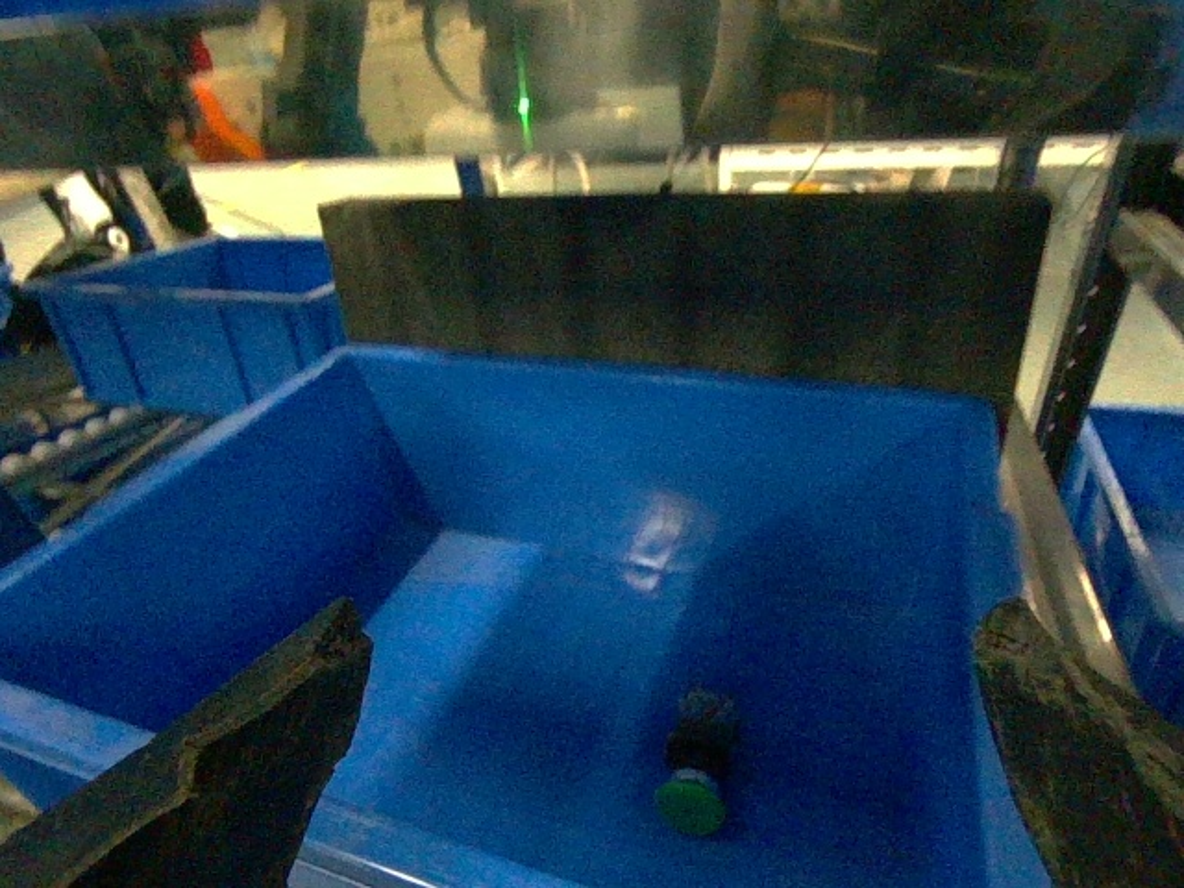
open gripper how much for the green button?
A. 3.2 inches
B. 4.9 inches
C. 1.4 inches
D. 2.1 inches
C. 1.4 inches
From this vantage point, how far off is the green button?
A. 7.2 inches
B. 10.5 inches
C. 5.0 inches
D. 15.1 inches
D. 15.1 inches
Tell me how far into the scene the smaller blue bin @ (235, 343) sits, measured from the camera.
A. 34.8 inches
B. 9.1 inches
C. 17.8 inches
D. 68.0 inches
A. 34.8 inches
